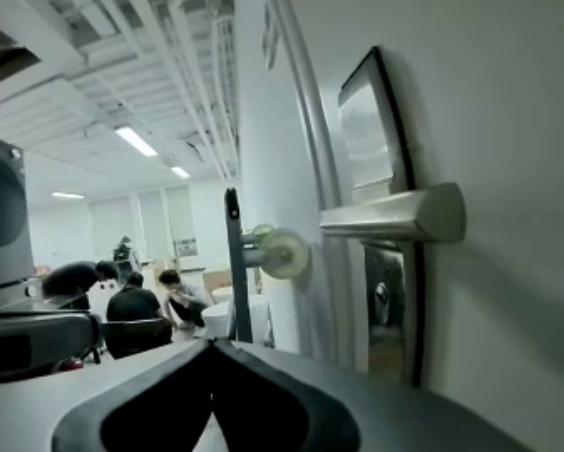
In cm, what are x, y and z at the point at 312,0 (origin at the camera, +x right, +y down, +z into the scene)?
(5.0, -25.8, 24.1)

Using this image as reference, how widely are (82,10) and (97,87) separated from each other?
1298mm

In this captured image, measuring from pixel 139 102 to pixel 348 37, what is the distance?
291.8cm

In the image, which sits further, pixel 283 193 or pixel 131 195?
pixel 131 195

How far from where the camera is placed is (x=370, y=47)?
17.7 centimetres

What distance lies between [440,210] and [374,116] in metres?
0.134

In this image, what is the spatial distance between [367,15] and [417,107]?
9.0 cm

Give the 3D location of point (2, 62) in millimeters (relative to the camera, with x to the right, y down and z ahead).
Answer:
(-1907, -1207, 889)

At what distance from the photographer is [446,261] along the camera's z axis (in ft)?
0.530

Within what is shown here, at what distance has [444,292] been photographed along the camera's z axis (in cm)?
16.5

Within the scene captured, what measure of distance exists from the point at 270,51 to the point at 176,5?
0.960 m

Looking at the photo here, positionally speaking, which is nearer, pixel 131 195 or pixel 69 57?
pixel 69 57

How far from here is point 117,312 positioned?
1741mm

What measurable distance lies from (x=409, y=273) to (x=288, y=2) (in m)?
0.410

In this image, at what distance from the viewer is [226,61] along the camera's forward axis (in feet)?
5.721

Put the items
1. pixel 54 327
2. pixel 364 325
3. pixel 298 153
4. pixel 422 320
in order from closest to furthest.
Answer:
pixel 54 327
pixel 422 320
pixel 364 325
pixel 298 153

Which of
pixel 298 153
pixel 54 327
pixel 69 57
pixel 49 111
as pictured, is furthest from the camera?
pixel 49 111

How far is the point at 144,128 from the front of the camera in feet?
9.521

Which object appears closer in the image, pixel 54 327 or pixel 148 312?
pixel 54 327

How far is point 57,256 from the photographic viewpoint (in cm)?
424.6

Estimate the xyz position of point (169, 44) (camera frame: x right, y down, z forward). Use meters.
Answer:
(-0.667, -1.197, 1.307)

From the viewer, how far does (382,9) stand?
15.2 centimetres

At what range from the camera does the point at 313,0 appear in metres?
0.238
